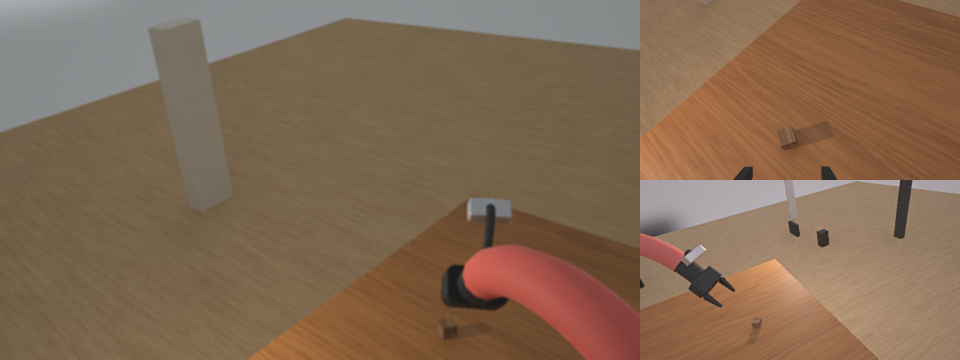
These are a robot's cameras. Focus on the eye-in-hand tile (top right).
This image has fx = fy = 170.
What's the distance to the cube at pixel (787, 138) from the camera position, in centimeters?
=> Somewhere near 29.1 centimeters.
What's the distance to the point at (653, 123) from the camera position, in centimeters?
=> Somewhere near 124.7 centimeters.
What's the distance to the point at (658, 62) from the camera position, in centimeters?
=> Somewhere near 158.0 centimeters.
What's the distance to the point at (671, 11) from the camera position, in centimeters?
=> Somewhere near 200.6 centimeters.
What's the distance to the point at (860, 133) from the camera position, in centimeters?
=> Somewhere near 30.9 centimeters.
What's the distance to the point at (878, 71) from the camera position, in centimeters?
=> Somewhere near 37.3 centimeters.
